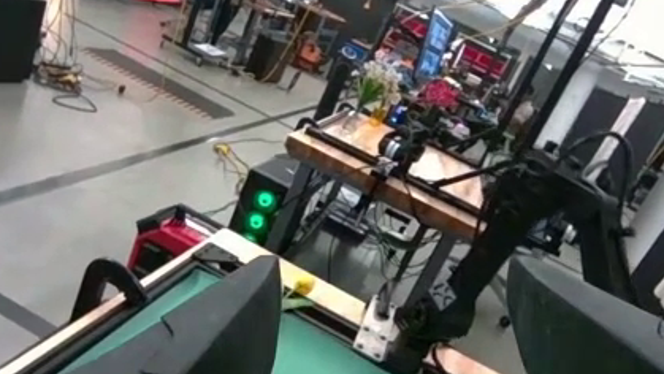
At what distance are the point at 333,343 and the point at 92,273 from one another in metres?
0.365

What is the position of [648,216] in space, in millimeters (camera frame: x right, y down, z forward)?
(3048, 281, 4776)

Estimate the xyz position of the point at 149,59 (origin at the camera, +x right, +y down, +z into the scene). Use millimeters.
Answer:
(-1779, -1250, 5108)

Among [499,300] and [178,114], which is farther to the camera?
[178,114]

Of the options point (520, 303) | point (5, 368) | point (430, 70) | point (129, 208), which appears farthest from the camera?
point (430, 70)

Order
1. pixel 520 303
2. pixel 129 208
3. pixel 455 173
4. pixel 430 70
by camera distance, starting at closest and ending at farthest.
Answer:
pixel 520 303 → pixel 455 173 → pixel 129 208 → pixel 430 70

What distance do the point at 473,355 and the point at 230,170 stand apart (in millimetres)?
1946

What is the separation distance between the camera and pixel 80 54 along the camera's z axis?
4.429 meters

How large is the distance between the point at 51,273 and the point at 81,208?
21.25 inches

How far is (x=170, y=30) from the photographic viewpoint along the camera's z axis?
6.128m

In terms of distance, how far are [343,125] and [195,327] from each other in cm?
217.9

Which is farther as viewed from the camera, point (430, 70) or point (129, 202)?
point (430, 70)

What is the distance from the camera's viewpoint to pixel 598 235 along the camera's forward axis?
0.555 m

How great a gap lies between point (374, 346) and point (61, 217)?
197.2 cm

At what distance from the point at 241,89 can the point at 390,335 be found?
192.40 inches

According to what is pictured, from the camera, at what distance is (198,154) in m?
3.541

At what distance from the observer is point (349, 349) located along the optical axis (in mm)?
805

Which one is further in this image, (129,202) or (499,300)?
(499,300)

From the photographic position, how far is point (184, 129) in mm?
3856

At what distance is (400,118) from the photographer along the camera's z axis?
2.080 meters

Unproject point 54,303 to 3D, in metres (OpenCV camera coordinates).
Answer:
(-0.975, 0.410, 1.834)

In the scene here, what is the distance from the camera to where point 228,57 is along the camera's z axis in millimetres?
5899

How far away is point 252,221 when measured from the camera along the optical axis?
241.4 cm
